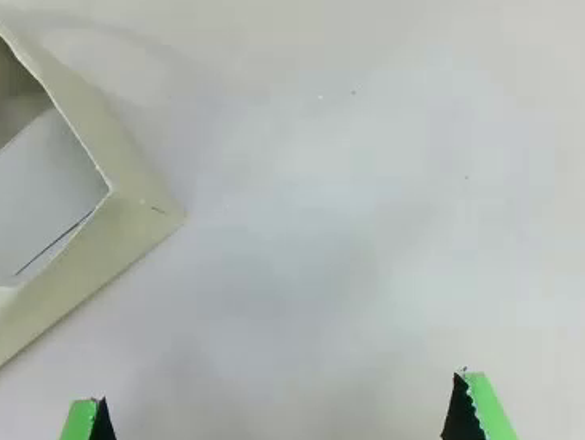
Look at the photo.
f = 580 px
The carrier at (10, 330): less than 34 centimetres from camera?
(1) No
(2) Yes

(2) Yes

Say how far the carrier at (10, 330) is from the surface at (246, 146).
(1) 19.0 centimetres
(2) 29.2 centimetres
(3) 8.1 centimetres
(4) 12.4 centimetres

(4) 12.4 centimetres

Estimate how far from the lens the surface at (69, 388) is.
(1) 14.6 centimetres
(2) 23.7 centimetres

(2) 23.7 centimetres

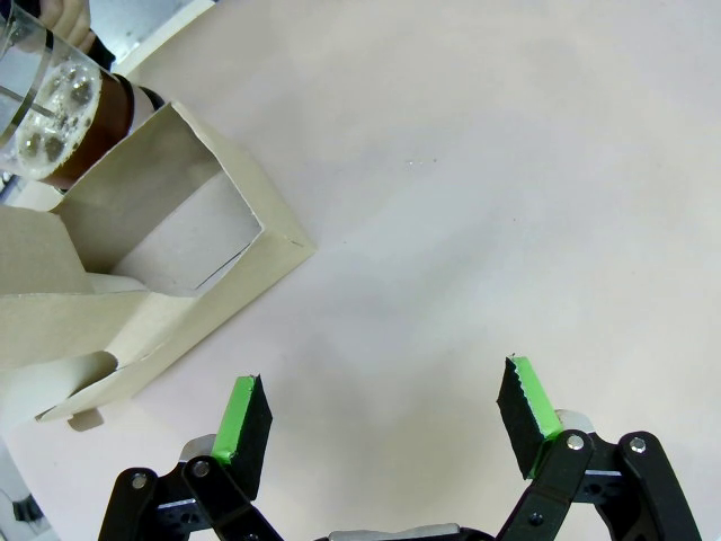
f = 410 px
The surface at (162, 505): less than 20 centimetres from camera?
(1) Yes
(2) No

(1) Yes

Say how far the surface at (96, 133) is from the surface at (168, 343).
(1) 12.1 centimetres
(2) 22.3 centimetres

(1) 12.1 centimetres

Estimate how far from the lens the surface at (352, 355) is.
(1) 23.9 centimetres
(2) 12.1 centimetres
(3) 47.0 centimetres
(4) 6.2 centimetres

(1) 23.9 centimetres

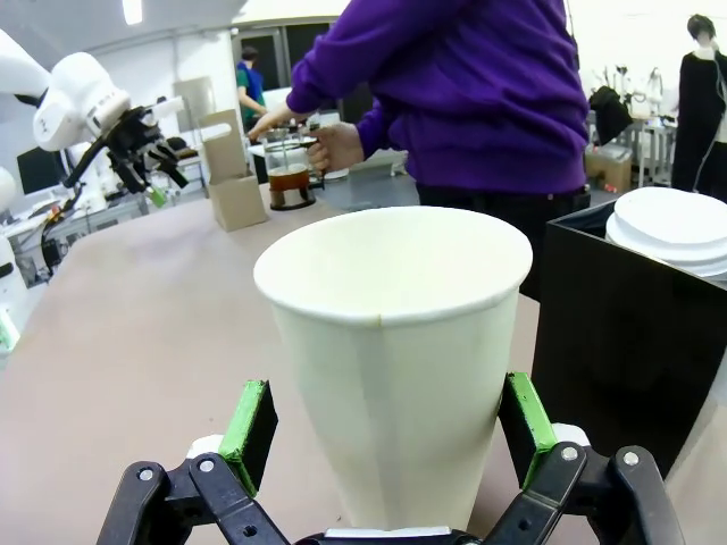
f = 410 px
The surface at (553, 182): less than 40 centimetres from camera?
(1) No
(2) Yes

(1) No

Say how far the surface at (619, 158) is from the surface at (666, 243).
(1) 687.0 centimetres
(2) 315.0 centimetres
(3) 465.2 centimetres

(3) 465.2 centimetres

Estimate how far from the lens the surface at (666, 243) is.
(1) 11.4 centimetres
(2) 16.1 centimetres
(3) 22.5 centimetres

(2) 16.1 centimetres

